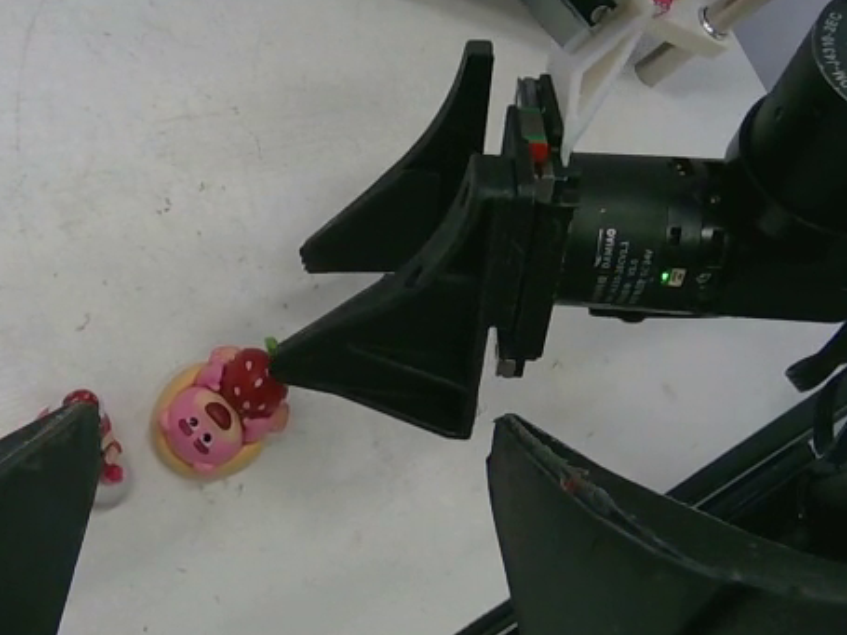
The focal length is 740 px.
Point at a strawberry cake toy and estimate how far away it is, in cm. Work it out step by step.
Position in the image: (215, 418)
Endpoints: (153, 420), (286, 404)
Size in the image = √((286 - 153)² + (420 - 404)²) = 134 px
Actual size ≈ 6.0 cm
Depth = focal length × actual size / size in the image = 740 × 6.0 / 134 = 33.1 cm
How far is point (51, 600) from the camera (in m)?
0.123
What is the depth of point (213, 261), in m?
0.387
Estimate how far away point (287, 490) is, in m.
0.366
